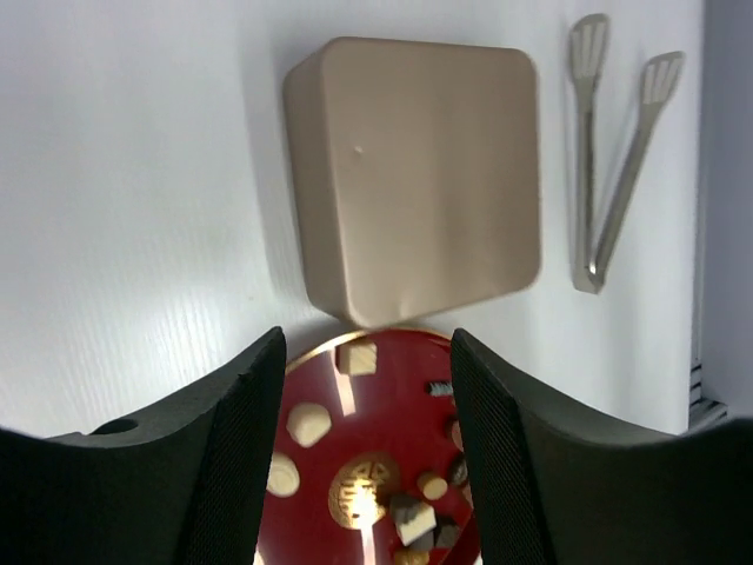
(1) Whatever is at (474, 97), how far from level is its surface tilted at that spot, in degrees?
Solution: 1°.
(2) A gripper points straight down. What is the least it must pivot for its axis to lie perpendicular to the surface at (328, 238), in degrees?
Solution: 89°.
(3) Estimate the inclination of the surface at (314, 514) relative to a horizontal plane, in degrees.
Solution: 1°.
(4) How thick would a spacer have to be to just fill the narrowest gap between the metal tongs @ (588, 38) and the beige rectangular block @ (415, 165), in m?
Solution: 0.121 metres.
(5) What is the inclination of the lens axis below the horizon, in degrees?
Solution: 59°.
